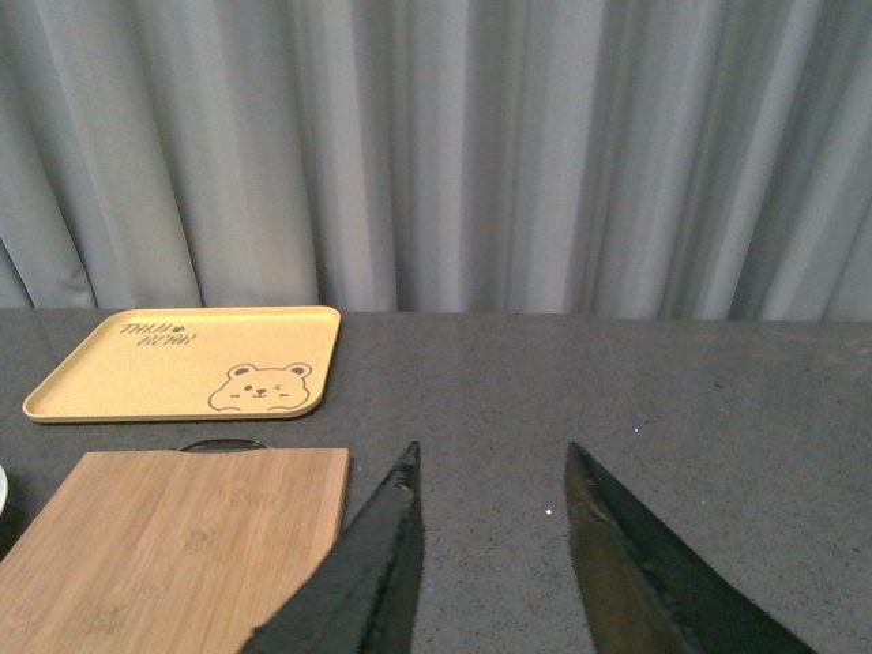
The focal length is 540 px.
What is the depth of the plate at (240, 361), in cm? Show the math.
Real span ≈ 31.3 cm
Edges: (58, 367), (330, 361)
Apparent span = √((330 - 58)² + (367 - 361)²) = 272 px
Depth = focal length · real span / apparent span = 540 · 31.3 / 272 = 62.1 cm
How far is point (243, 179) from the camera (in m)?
0.66
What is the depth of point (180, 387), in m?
0.60
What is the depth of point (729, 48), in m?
0.60
